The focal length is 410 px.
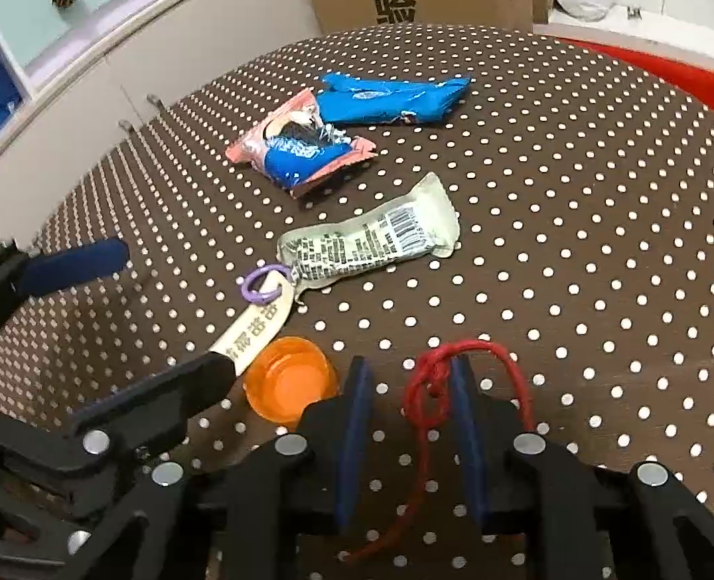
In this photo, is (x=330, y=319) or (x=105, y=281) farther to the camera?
(x=105, y=281)

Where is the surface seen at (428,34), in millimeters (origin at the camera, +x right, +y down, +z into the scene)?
(51, -199, 272)

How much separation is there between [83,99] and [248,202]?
0.552 m

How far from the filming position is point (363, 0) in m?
0.725

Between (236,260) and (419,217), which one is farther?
(236,260)

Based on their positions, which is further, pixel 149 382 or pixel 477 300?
pixel 477 300

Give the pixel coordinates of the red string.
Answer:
(441,387)

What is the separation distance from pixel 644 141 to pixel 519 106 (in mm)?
71

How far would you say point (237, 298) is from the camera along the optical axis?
0.171 meters

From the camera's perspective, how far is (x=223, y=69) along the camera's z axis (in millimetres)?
707

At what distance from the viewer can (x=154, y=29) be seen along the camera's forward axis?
0.545 meters

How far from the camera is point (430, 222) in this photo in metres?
0.154

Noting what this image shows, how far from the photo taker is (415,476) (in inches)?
4.42

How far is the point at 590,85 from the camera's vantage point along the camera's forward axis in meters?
0.188

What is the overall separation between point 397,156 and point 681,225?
136 mm

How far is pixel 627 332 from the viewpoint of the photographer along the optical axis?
114 millimetres

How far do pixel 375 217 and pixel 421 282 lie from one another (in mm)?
34

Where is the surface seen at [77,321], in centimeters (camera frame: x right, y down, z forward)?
(-16.5, 2.1, 20.0)
